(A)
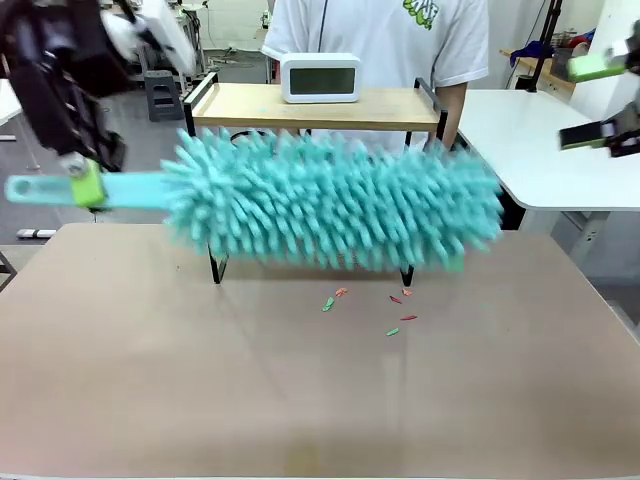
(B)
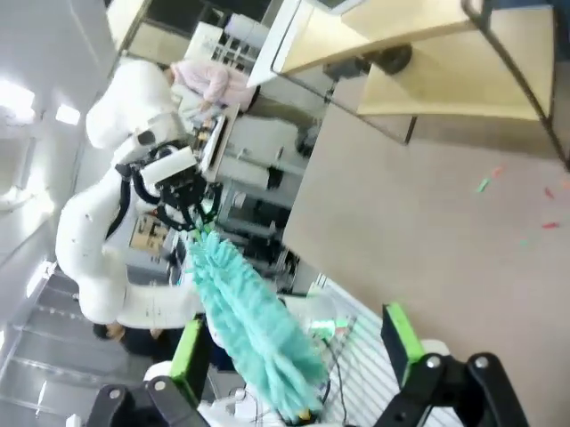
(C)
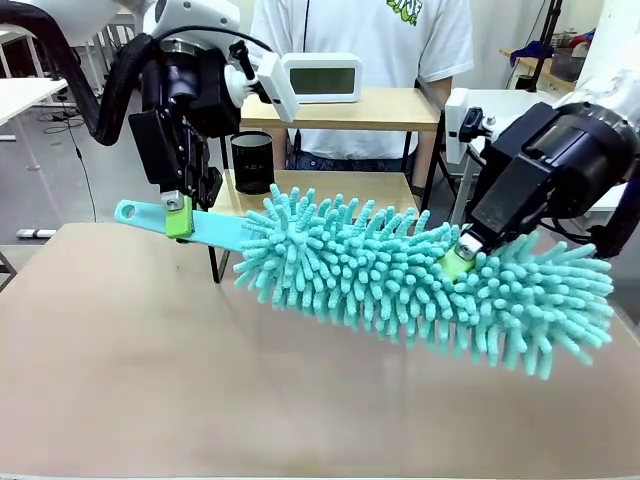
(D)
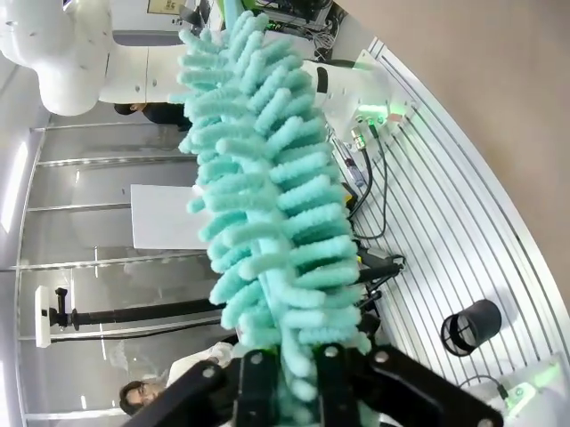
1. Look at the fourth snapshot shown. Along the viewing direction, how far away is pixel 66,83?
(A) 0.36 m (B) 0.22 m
(A)
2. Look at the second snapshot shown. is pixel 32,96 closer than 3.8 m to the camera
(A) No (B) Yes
(B)
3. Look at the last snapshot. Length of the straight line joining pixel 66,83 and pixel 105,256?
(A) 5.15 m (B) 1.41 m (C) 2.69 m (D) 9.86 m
(C)
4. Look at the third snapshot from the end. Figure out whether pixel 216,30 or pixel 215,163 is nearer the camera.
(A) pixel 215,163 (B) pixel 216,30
(A)
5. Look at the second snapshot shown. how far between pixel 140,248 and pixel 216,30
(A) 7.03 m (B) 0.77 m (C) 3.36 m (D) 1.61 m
(C)
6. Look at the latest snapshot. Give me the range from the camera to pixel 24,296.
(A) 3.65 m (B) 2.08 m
(B)
